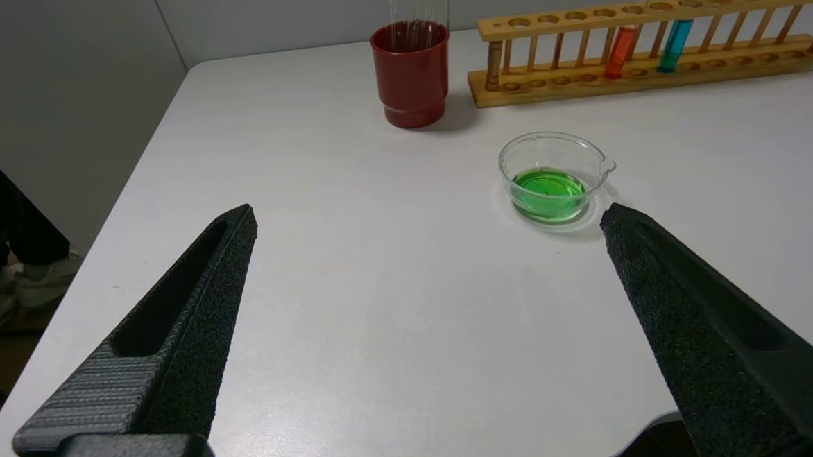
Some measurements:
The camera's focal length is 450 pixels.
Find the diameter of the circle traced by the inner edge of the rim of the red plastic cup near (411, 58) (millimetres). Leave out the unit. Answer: 71
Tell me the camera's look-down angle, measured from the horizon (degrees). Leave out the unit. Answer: 45
